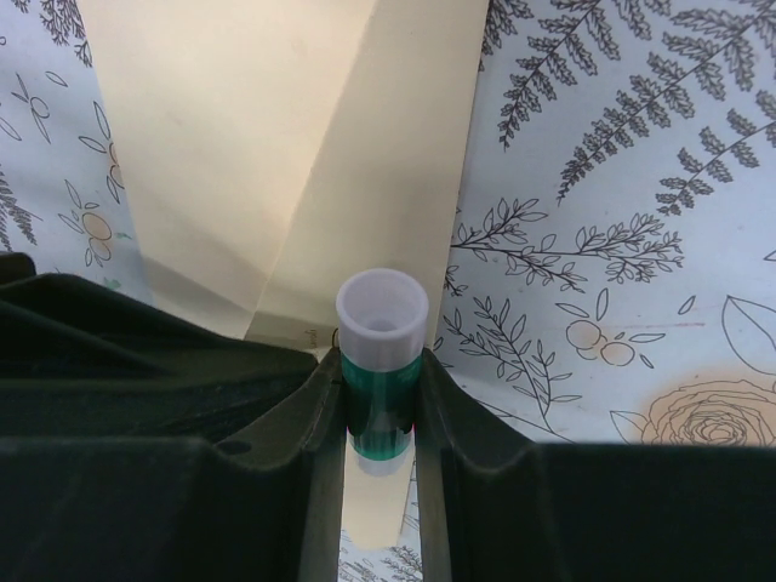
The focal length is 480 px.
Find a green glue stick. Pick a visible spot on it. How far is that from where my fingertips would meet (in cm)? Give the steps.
Where the fingertips would meet: pixel (384, 357), depth ≈ 14.9 cm
Green glue stick: pixel (381, 302), depth ≈ 10.4 cm
Forward = object depth - fingertip depth = 10.4 - 14.9 = -4.5 cm
Right of the fingertips ≈ 0.0 cm
Down from the fingertips ≈ -1.8 cm
Total distance = √(forward² + right² + down²) = √((-4.5)² + 0.0² + (-1.8)²) = 4.8 cm
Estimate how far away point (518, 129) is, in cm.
10.7
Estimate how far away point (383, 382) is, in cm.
10.8
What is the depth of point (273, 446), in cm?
7.5
